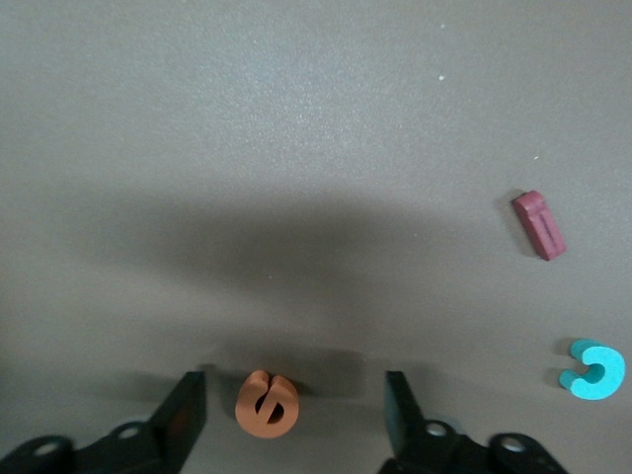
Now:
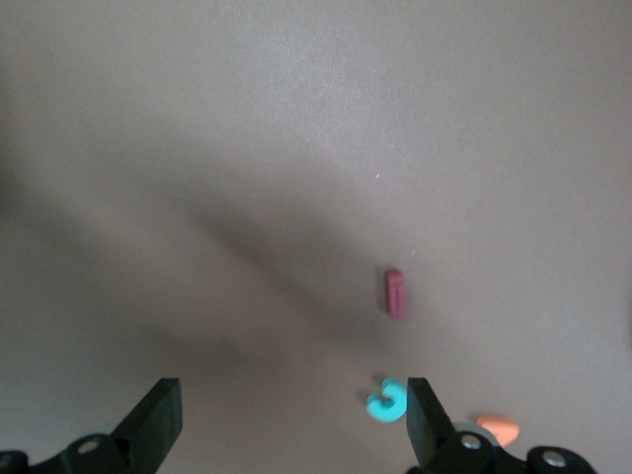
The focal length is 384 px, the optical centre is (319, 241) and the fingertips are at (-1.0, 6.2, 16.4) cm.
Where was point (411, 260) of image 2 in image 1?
[538, 169]
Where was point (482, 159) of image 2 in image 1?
out of view
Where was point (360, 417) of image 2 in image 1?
[567, 405]
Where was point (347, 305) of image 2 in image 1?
[478, 270]
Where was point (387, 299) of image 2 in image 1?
[531, 236]
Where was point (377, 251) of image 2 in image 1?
[487, 178]
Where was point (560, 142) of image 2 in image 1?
out of view
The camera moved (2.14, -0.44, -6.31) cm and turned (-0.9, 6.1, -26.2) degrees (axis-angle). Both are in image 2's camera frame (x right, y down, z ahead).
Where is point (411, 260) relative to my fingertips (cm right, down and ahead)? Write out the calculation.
Match in image 1: (538, 169)
Lens distortion: small
With the camera's turn undone = (538, 169) rotated by (0.9, -6.1, 26.2) degrees = (498, 257)
Disparity in x = 498 − 411 = 87 px
Pixels from centre = 498 − 319 = 179 px
Depth = (focal length × move right − pixels from centre × move ahead) ÷ disparity = (384 × 2.14 − 179 × (-6.31)) ÷ 87 = (821.76 − (-1129.49)) ÷ 87 = 1951.25 ÷ 87 = 22.4 cm
Right of the camera = (x − centre x) × depth ÷ focal length = (411 − 319) × 22.4 ÷ 384 = 5.4 cm
Down from the camera = (y − centre y) × depth ÷ focal length = (260 − 241) × 22.4 ÷ 384 = 1.1 cm
Offset = (right, down, depth) − fingertips = (5.4, 1.1, 22.4) − (-1.0, 6.2, 16.4) = (6.4, -5.1, 6.0) cm
Between the fingers? no
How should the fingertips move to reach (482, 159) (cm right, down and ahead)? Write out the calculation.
Match in image 1: out of view, so can't triangulate
Estimated depth ≈ 20.9 cm
Right of the camera = (x − centre x) × depth ÷ focal length = (482 − 319) × 20.9 ÷ 384 = 8.9 cm
Down from the camera = (y − centre y) × depth ÷ focal length = (159 − 241) × 20.9 ÷ 384 = -4.5 cm
Offset = (right, down, depth) − fingertips = (8.9, -4.5, 20.9) − (-1.0, 6.2, 16.4) = (9.9, -10.7, 4.5) cm
Between the fingers? no
